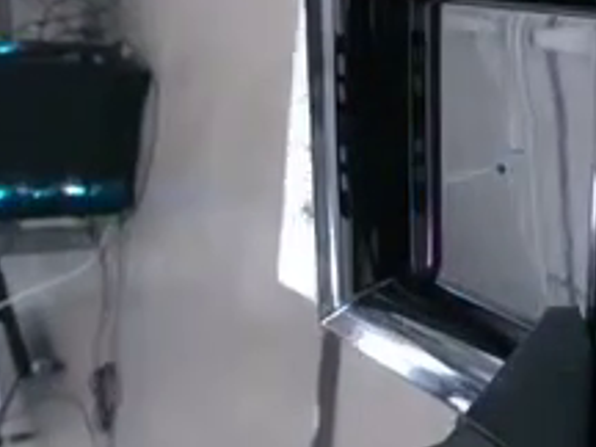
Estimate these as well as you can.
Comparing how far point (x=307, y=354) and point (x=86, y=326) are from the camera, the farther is point (x=86, y=326).
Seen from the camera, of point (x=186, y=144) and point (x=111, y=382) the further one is point (x=111, y=382).
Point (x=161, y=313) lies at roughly 2.81 m from the camera.
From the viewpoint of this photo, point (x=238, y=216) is 2.39 m away.
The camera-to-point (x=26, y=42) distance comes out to 2.67 m.
